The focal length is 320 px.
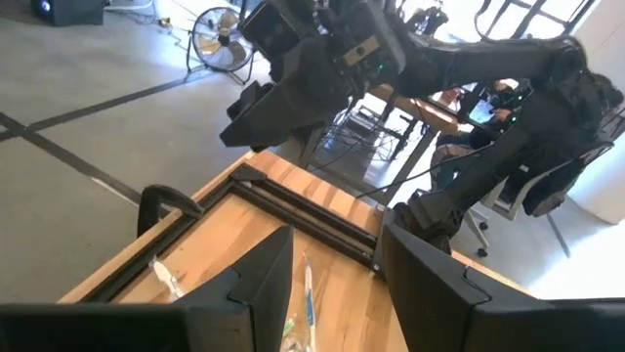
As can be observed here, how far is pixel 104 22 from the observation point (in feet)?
9.881

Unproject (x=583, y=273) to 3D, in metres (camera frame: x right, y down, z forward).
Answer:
(2.240, 0.785, 2.603)

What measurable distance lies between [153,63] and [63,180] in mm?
1624

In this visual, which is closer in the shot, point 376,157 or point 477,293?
point 477,293

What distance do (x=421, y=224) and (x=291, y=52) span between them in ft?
1.261

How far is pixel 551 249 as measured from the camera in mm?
2717

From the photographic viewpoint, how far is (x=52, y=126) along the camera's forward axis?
1757mm

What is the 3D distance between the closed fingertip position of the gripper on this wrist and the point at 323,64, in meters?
0.154

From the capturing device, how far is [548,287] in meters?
2.253

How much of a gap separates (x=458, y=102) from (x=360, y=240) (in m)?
1.549

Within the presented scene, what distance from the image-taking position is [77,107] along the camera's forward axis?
196.1cm

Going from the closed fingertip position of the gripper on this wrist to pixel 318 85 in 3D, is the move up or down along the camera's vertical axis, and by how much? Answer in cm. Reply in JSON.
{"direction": "up", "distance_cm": 8.8}

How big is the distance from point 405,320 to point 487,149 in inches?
18.23

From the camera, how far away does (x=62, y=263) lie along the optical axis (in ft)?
4.020

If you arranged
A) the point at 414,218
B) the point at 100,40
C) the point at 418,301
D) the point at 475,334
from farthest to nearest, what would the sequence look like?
the point at 100,40 > the point at 414,218 > the point at 418,301 > the point at 475,334

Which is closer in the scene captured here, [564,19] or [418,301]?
[418,301]

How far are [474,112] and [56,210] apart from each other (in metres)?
2.290

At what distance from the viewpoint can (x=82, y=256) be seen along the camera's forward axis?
50.13 inches

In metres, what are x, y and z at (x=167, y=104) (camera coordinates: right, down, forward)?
(-1.102, -0.560, 2.357)

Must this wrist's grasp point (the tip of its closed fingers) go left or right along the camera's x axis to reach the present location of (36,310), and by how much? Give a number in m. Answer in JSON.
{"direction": "left", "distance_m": 0.040}

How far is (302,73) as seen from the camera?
0.230 meters

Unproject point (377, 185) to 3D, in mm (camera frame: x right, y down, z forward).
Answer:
(468, 47, 2362)

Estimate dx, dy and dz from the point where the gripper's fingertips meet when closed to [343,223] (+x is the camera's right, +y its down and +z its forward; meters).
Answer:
(0.047, 0.070, 0.527)

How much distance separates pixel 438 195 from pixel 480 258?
2.043 meters

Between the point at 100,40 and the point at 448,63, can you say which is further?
the point at 100,40

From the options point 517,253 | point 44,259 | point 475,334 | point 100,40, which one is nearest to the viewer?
point 475,334

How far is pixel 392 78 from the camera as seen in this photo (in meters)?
0.230
